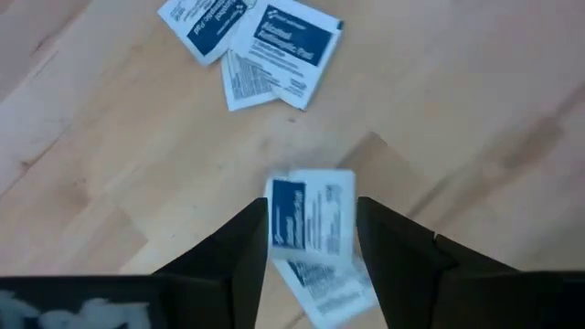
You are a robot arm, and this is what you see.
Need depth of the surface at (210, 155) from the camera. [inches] 6.7 inches.
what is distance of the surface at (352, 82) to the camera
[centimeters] 16.1 centimeters.
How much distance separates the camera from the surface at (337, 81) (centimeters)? 16.2 centimeters.
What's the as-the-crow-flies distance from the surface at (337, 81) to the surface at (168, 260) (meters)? 0.141 meters.
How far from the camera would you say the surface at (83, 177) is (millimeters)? 182 millimeters.
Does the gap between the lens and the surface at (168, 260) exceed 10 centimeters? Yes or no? Yes.
